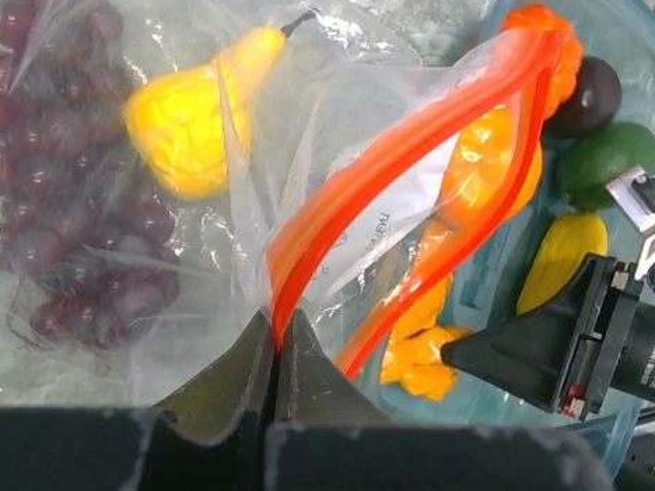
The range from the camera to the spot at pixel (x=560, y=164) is 44.7 cm.
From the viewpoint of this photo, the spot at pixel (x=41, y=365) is 27.9 cm away.
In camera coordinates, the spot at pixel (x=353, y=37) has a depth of 35.9 cm.
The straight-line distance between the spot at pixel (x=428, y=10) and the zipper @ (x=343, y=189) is 31.1 cm.
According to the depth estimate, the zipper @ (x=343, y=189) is 13.5 cm from the camera.
